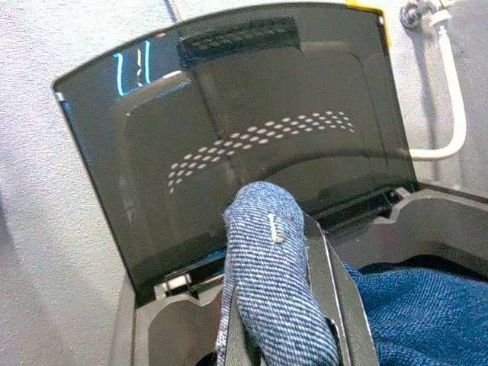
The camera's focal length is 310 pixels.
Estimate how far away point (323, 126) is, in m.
0.43
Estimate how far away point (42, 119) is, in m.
0.48
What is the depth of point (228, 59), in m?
0.36
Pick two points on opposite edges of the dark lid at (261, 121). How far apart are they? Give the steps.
True size ≈ 42.2 cm
Edge pixels: (96, 188), (391, 69)
Size in pixels = √((391 − 96)² + (188 − 69)²) = 318 px
